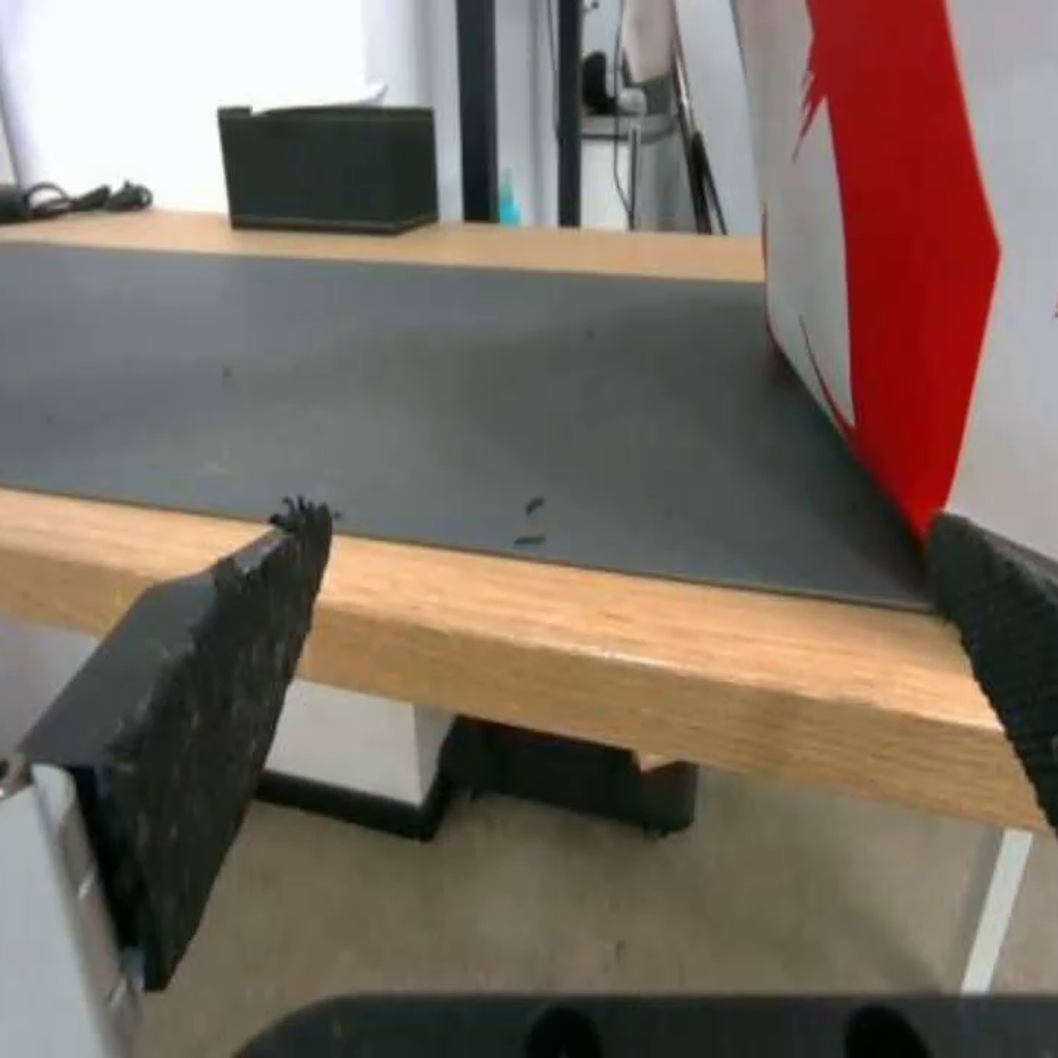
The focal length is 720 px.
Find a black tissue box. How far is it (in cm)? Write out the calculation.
Pixel: (303, 166)
Edge pixels: (224, 169), (435, 169)
Apparent span = 435 − 224 = 211 px
True span ≈ 22.8 cm
Distance = focal length × true span / apparent span = 720 × 22.8 / 211 = 77.8 cm
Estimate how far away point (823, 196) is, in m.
0.247
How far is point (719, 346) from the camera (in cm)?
44.6
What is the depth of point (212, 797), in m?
0.095
